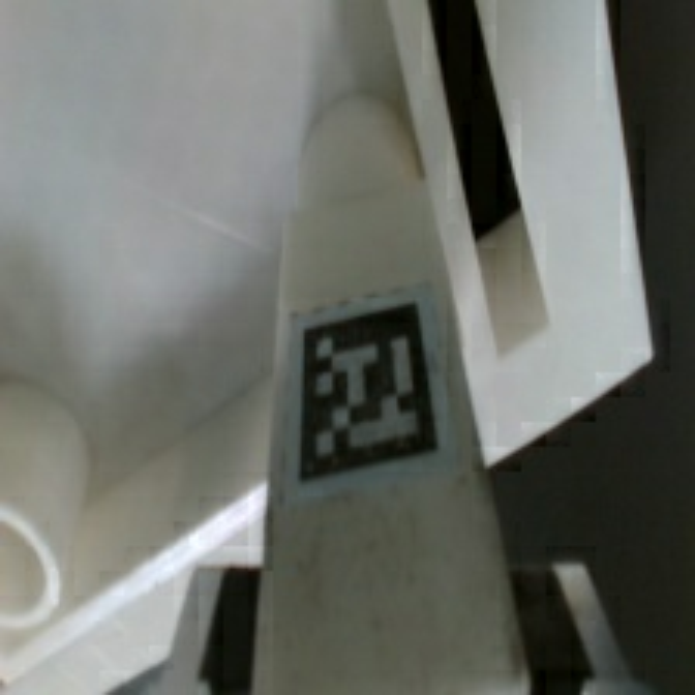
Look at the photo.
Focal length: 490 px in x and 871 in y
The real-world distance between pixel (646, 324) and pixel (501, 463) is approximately 6.4cm.
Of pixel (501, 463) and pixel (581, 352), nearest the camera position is pixel (581, 352).
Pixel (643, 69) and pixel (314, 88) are 8.1cm apart.
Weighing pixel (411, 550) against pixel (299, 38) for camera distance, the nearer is pixel (411, 550).
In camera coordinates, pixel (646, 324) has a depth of 11.8cm.
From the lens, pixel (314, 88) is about 11.4cm away.
